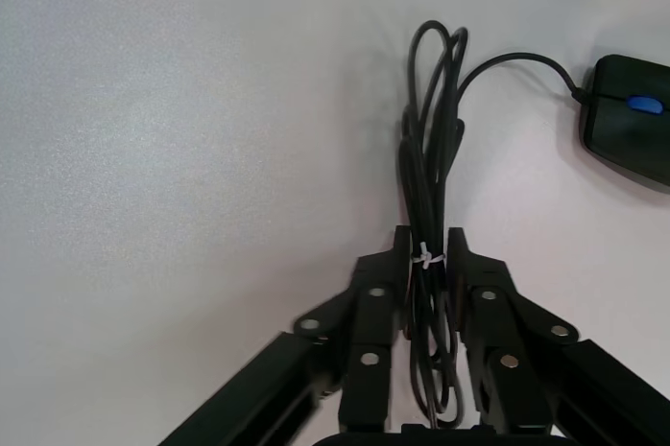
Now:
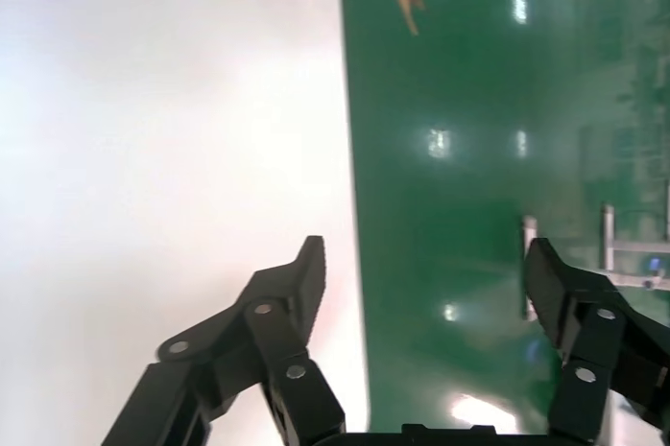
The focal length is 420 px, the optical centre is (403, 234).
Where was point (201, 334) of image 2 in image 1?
on the gripper
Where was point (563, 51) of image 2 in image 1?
out of view
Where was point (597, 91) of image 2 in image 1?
out of view
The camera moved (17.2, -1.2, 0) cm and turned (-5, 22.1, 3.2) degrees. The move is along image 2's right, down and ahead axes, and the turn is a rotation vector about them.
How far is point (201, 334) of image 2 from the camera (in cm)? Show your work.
In image 1: it moves with the camera, so can't triangulate
Depth ≈ 9.9 cm
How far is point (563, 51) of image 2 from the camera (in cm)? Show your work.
In image 1: out of view, so can't triangulate
Depth ≈ 164.5 cm
